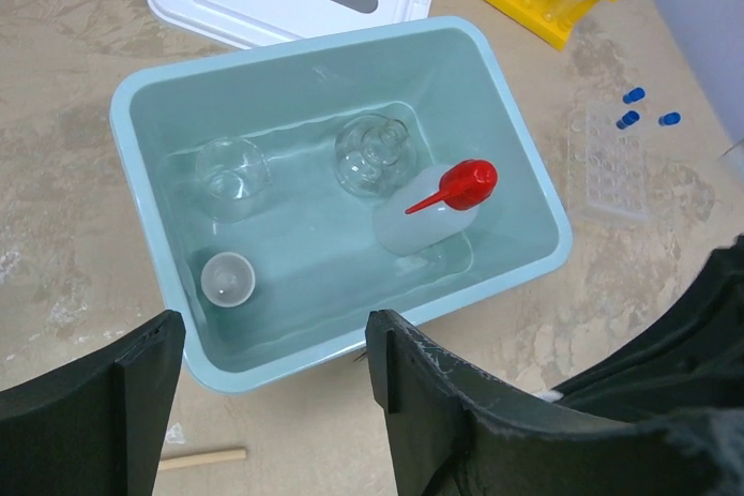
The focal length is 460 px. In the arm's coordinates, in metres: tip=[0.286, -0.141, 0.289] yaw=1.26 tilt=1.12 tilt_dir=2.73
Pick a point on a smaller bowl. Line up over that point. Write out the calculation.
Smaller bowl: pixel (227, 273)
Where the gripper would land: (233, 356)
Error right in the image ≈ -0.010 m
Error up in the image ≈ 0.066 m
Image right, in the arm's axes = (cos(yaw), sin(yaw)) = (cos(1.26), sin(1.26)) = (0.306, 0.952)
Image up, in the arm's axes = (-sin(yaw), cos(yaw)) = (-0.952, 0.306)
Move = error right · image right + error up · image up = -0.010 · (0.306, 0.952) + 0.066 · (-0.952, 0.306) = (-0.066, 0.011) m
Target = tip + move = (0.286, -0.141) + (-0.066, 0.011) = (0.220, -0.130) m
Distance to move = √((-0.066)² + 0.011²) = 0.067 m
Lined up before the move (within 0.02 m)? 0.067 ≥ 0.02, so no
